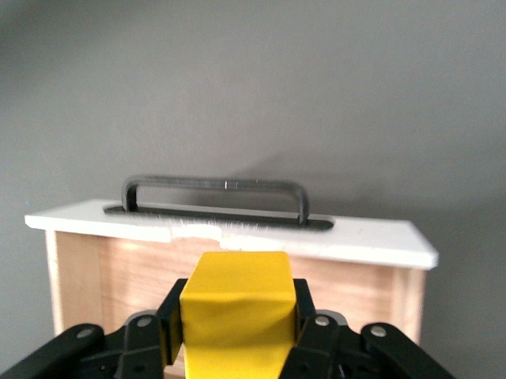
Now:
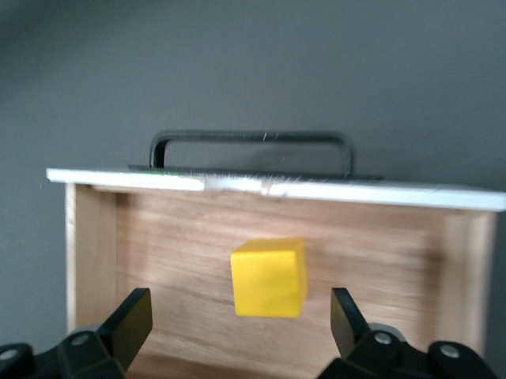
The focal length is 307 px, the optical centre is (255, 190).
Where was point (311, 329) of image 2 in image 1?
hidden
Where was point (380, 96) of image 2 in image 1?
[347, 121]
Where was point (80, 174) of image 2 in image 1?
[57, 222]
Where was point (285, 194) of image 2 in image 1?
[240, 249]
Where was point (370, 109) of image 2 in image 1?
[338, 133]
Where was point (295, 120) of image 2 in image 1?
[266, 143]
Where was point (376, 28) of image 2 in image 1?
[342, 54]
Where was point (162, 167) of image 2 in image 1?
[134, 211]
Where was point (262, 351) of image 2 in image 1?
hidden
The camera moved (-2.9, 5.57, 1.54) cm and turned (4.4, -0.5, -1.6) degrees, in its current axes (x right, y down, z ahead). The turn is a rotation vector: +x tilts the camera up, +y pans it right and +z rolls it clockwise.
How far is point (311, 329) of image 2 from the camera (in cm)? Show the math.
Match in image 1: hidden, so can't triangulate
Depth by eye ≈ 28.0 cm
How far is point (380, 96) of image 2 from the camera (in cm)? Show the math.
Match in image 1: (347, 121)
Lens distortion: small
Corrected for the turn = (347, 121) rotated by (-4.4, 0.5, 1.6) degrees = (350, 148)
Shift in y = 148 - 96 = 52 px
Pixels from centre = 148 - 190 = -42 px
Depth = (focal length × move down - pixels from centre × move ahead) / shift = (307 × 5.57 - (-42) × 1.54) / 52 = (1709.99 - (-64.68)) / 52 = 1774.67 / 52 = 34.1 cm
